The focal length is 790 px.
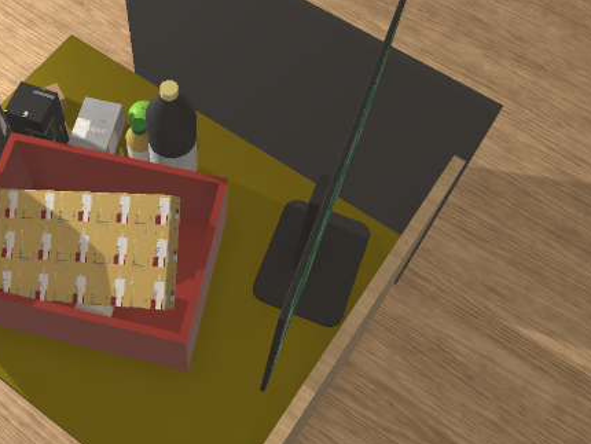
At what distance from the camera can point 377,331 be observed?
211.7cm

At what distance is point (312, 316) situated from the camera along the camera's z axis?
1.443 meters

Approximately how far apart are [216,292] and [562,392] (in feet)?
3.539

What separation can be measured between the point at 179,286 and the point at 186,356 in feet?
0.594

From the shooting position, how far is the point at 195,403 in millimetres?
1364

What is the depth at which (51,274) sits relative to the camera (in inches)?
51.10

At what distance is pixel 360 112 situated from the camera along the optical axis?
107.8 centimetres

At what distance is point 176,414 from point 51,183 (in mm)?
501

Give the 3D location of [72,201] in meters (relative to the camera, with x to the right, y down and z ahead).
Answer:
(-0.376, -0.034, 1.299)

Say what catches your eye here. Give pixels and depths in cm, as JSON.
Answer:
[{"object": "bottle", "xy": [172, 128], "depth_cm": 130.8}]

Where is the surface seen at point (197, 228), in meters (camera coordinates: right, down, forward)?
(-0.188, 0.013, 1.499)

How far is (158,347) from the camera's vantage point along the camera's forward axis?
50.53 inches

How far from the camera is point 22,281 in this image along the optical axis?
1304mm

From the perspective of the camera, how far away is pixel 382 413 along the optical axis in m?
2.030
